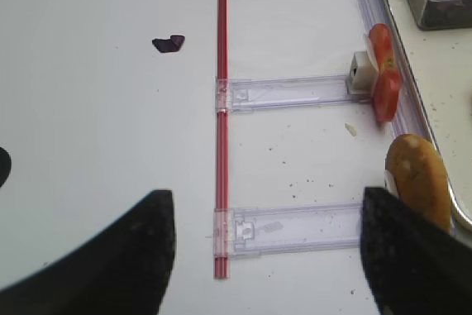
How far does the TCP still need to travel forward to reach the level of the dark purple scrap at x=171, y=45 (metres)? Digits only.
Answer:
0.349
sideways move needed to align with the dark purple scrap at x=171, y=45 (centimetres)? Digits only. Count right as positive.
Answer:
-10.2
